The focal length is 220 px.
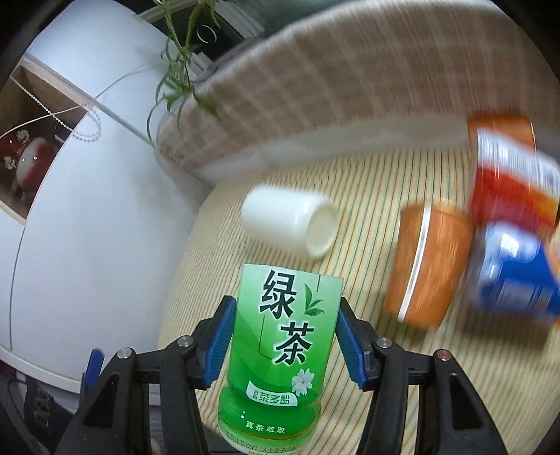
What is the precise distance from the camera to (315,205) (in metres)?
0.203

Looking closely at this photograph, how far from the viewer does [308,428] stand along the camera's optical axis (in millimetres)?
85

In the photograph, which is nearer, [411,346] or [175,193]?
[411,346]

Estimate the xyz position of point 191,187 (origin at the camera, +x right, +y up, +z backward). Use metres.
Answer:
(-0.239, 0.145, -0.517)

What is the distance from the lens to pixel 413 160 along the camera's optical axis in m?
0.224

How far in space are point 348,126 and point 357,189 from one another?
87 mm

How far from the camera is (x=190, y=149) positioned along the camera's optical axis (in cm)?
39.7

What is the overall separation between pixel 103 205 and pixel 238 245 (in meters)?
0.332

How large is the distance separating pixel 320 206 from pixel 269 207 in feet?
0.178

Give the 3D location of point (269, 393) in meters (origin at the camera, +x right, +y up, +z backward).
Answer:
(-0.006, -0.073, -0.087)

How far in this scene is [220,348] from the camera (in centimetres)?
8.5

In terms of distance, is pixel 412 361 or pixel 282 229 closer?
pixel 412 361

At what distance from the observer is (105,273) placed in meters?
0.360

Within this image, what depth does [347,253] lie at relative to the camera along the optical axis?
0.230 metres

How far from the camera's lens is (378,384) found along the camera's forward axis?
0.060 metres

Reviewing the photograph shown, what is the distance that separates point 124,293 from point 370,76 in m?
0.594

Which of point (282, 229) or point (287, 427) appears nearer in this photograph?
point (287, 427)
